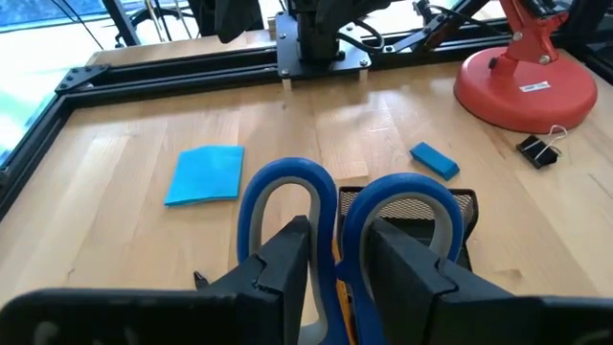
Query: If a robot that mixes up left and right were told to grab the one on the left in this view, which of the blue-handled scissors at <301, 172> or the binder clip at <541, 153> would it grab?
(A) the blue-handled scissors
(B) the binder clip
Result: (B)
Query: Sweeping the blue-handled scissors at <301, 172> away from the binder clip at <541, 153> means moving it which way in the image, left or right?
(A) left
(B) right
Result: (A)
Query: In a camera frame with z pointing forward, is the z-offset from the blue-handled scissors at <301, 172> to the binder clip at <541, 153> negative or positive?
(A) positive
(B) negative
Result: (A)
